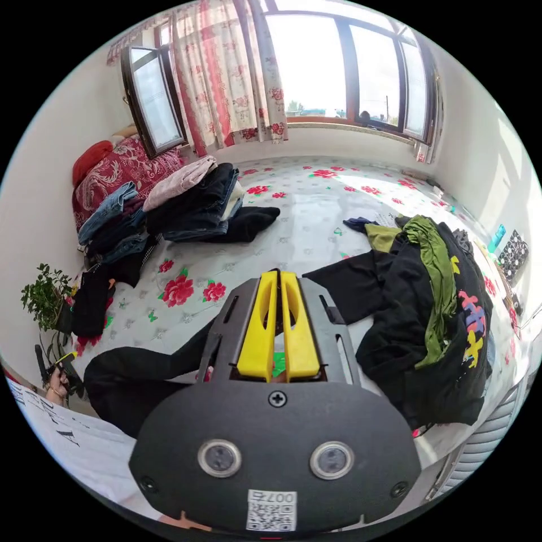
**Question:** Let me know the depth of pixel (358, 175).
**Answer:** Roughly 1.188m from the viewpoint.

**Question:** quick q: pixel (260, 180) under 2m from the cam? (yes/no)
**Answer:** yes

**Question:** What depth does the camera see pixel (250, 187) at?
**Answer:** Roughly 1.158m from the viewpoint.

